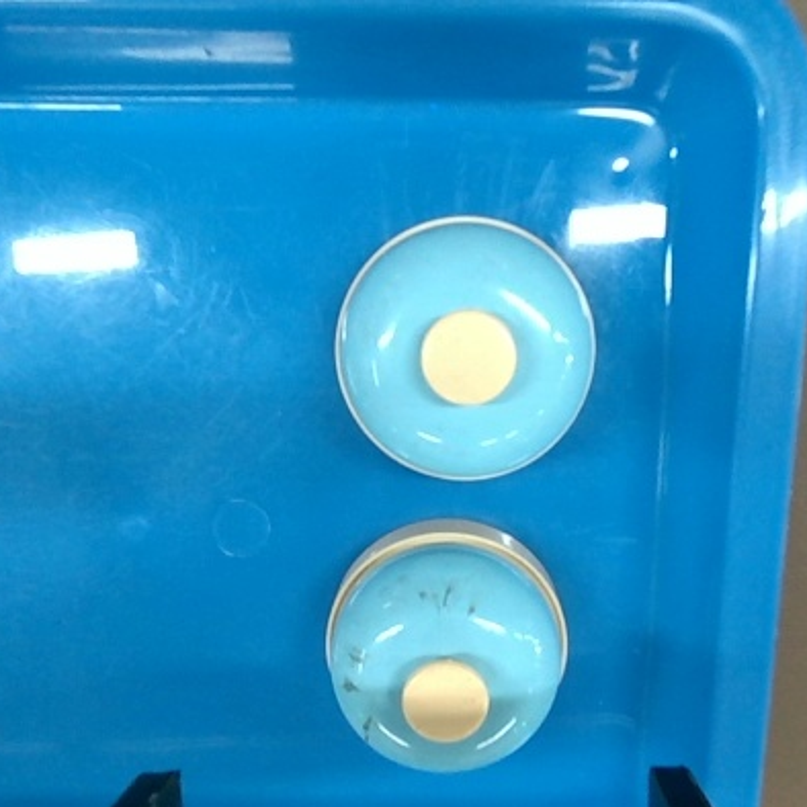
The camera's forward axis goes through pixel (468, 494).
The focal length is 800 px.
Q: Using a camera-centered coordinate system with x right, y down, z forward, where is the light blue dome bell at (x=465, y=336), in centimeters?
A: (0.0, -3.2, 16.3)
